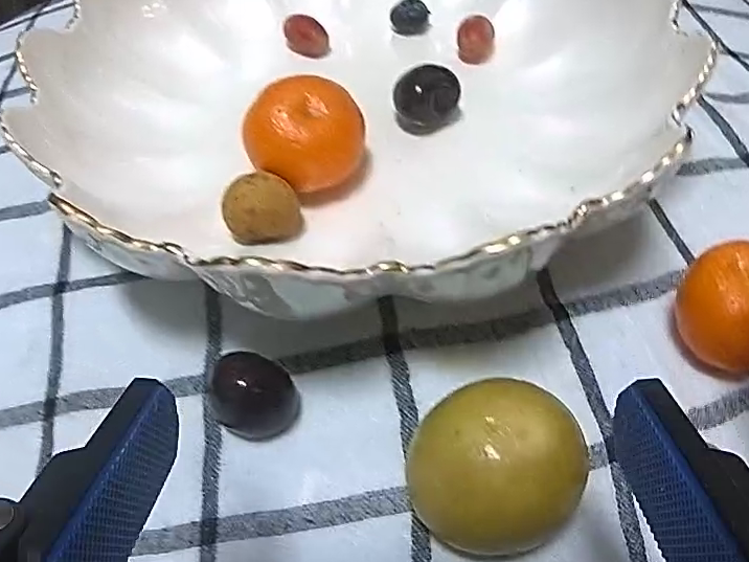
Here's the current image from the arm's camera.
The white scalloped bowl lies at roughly 0.267 meters from the camera.
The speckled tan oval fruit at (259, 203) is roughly 0.027 meters across.
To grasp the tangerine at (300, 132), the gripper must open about 0.047 meters.
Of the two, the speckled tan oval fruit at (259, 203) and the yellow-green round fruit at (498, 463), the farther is the speckled tan oval fruit.
